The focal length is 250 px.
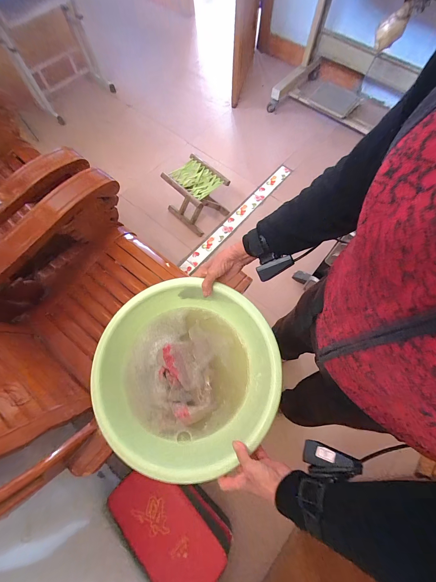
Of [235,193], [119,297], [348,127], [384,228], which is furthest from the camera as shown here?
[348,127]

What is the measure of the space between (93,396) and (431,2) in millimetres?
2512

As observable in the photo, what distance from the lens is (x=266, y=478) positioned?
1.169 feet

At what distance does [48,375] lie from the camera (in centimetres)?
76.1

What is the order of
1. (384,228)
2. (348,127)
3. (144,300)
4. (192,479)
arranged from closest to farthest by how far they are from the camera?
(384,228)
(192,479)
(144,300)
(348,127)

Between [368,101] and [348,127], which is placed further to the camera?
[368,101]

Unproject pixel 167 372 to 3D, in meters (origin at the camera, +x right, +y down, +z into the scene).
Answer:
(-0.111, 0.180, 0.547)

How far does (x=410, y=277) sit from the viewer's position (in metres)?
0.184

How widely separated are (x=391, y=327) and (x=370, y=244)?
0.242ft

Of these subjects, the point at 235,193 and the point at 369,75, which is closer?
the point at 235,193

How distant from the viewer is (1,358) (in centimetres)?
70.0

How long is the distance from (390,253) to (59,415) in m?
0.804

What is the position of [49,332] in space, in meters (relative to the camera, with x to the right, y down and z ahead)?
(-0.623, 0.155, 0.913)

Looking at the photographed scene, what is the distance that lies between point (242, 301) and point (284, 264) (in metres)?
0.112

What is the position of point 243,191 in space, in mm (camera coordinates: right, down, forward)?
(179, -688, 1718)

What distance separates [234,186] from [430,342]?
5.436ft

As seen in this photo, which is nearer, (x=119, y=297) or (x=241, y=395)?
(x=241, y=395)

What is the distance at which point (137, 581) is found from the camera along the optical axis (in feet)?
2.289

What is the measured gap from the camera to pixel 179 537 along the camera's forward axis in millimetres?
733

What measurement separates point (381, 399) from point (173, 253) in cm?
125.3

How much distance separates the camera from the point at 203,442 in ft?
1.666

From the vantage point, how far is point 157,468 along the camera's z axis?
43.4 cm

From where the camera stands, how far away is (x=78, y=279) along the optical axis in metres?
0.978
